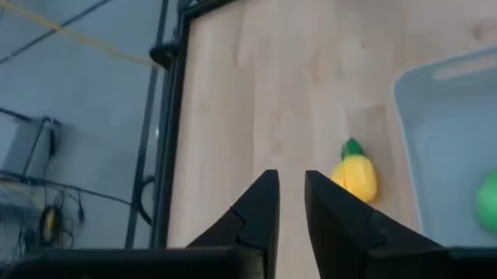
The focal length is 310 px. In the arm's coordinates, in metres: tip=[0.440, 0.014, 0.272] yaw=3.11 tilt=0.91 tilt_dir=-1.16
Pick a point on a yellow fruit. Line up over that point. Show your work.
Yellow fruit: pixel (354, 176)
Going straight down, the gripper lands at: (402, 250)
Offset right in the image ≈ -0.030 m
Offset up in the image ≈ 0.073 m
Image right, in the arm's axes = (cos(yaw), sin(yaw)) = (cos(3.11), sin(3.11)) = (-1.000, 0.032)
Image up, in the arm's axes = (-sin(yaw), cos(yaw)) = (-0.032, -1.000)
Move = offset right × image right + offset up × image up = -0.030 × (-1.000, 0.032) + 0.073 × (-0.032, -1.000) = (0.028, -0.074) m
Goal = tip + move = (0.440, 0.014) + (0.028, -0.074) = (0.468, -0.060) m
Distance to move = √(0.028² + (-0.074)²) = 0.079 m
Lined up before the move (within 0.02 m)? 0.079 ≥ 0.02, so no
